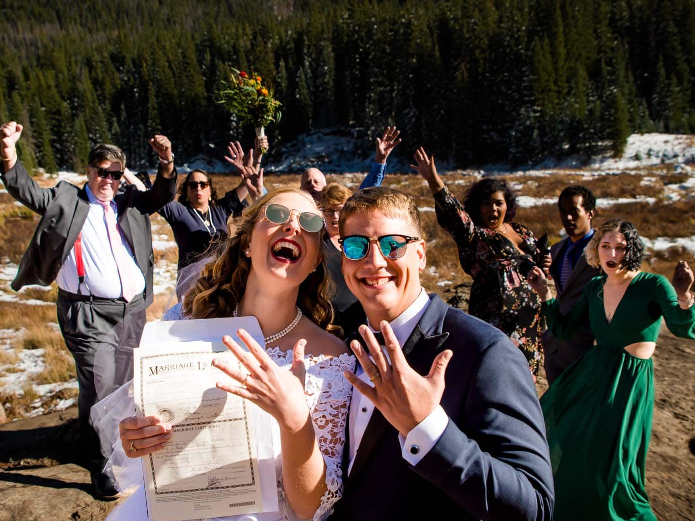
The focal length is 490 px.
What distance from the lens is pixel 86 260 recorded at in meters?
3.97

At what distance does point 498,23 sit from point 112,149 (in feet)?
217

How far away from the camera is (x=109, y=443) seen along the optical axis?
7.89 ft

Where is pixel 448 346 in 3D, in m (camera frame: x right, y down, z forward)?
(0.30, 0.26, 1.54)

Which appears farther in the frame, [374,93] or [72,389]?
[374,93]

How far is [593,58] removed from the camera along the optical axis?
6108 cm

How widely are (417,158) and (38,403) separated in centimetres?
548

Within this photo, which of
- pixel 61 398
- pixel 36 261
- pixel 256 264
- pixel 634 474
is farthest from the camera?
pixel 61 398

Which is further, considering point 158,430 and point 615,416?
point 615,416

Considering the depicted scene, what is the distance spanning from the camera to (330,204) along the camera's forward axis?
12.6ft

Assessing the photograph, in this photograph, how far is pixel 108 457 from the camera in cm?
250

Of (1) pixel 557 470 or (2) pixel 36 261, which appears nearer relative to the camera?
(1) pixel 557 470

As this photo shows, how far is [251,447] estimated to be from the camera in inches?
60.3

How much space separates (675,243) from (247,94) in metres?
18.9

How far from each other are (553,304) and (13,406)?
6149mm

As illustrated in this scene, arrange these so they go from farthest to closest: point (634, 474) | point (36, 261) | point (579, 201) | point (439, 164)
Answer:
point (439, 164)
point (579, 201)
point (36, 261)
point (634, 474)

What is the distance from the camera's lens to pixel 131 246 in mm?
4325

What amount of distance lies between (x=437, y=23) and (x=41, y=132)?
54.7m

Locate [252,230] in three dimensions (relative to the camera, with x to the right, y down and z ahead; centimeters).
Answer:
(-45, -14, 226)

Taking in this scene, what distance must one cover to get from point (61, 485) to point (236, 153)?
343 centimetres

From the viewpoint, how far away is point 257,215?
2.20m

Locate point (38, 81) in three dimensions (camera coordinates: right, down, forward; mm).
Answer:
(-49163, -28480, 73719)

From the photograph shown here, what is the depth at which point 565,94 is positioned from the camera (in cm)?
5315
